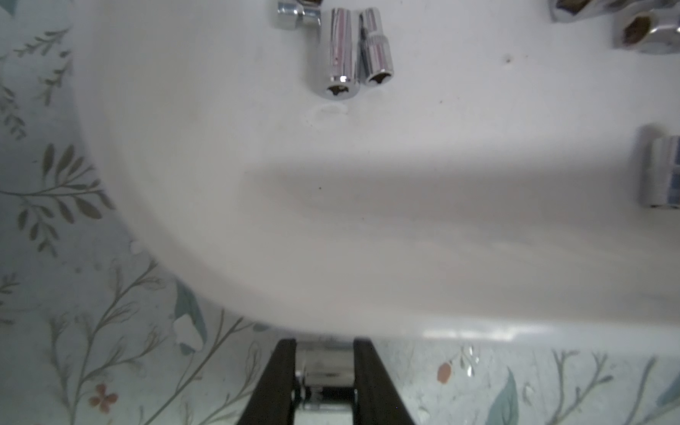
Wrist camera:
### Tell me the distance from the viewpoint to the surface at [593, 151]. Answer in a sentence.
It's roughly 10.2 centimetres from the lens.

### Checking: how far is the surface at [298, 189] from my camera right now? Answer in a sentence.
The surface at [298, 189] sits about 10.5 centimetres away.

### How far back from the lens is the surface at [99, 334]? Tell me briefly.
Around 10.9 centimetres.

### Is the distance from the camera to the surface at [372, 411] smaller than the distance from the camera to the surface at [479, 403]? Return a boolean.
true

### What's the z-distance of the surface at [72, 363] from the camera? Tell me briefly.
10.9 centimetres from the camera.

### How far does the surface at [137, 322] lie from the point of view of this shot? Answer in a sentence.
It's 10.9 centimetres away.

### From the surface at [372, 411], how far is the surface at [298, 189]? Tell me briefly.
Close to 7.3 centimetres.

